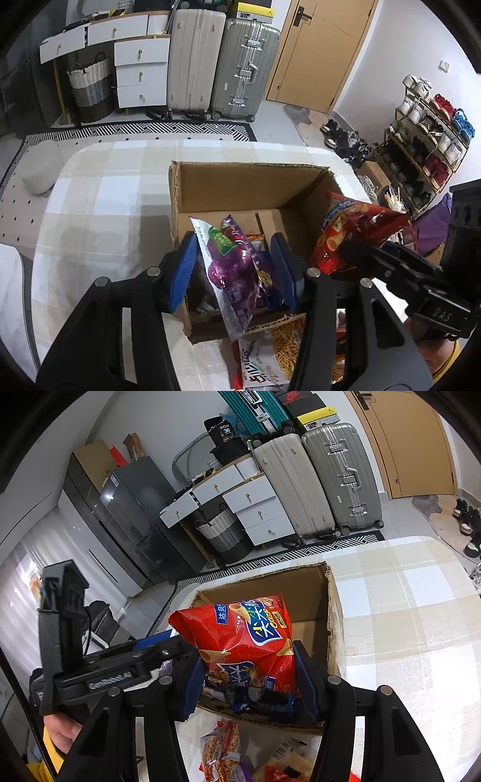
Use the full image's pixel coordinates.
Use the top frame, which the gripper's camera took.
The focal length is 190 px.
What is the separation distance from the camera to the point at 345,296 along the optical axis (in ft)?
0.19

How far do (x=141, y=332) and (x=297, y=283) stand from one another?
0.205ft

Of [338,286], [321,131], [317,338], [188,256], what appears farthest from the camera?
[321,131]

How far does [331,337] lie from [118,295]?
0.269 feet

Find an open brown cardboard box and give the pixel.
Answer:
(240, 186)

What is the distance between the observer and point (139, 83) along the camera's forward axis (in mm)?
1059

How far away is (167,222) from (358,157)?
202.9cm

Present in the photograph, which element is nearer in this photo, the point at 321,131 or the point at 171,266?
the point at 171,266

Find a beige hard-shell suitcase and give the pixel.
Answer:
(195, 57)

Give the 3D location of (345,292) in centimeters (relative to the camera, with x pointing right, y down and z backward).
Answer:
(4.6, 4.3, -6.1)

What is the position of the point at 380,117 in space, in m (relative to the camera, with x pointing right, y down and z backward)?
(1.846, -0.974, -1.710)

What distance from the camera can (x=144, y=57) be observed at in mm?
875

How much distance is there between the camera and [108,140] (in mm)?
1081

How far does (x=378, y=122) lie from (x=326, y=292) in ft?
8.72

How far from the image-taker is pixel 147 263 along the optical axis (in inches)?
8.28

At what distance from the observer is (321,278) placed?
0.219 feet

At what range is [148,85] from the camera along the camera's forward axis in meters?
1.11

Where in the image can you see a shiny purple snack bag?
(233,268)

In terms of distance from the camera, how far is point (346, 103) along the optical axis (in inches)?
88.79

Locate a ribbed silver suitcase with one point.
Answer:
(245, 65)

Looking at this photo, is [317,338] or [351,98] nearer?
[317,338]
